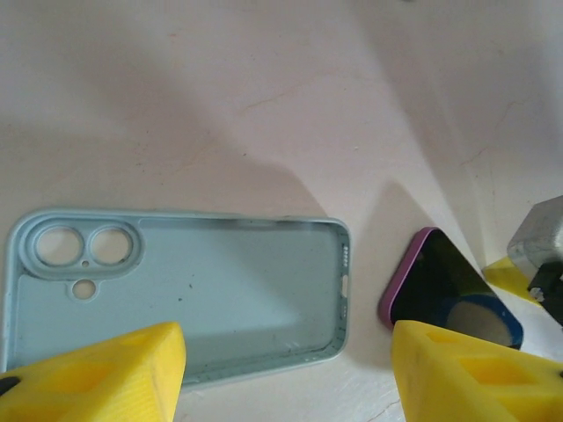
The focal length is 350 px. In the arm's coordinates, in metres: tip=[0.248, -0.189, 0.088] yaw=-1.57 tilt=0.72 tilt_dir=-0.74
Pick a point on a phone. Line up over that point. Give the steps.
Phone: at (436, 289)
Going straight down, the gripper lands at: (206, 296)
Gap right in the image ≈ 0.150 m
Gap up in the image ≈ -0.010 m (measured parallel to the ground, though from here the point appears above the landing spot)
Image right, in the arm's axes = (cos(yaw), sin(yaw)) = (cos(-1.57), sin(-1.57)) = (0.001, -1.000)
Image up, in the arm's axes = (-sin(yaw), cos(yaw)) = (1.000, 0.001)
Move = gap right × image right + gap up × image up = 0.150 × (0.001, -1.000) + (-0.010) × (1.000, 0.001) = (-0.010, -0.150) m
New position = tip + move = (0.248, -0.189) + (-0.010, -0.150) = (0.238, -0.339) m
Distance to move = √((-0.010)² + (-0.150)²) = 0.150 m
Lined up before moving (within 0.02 m)? 0.150 ≥ 0.02, so no
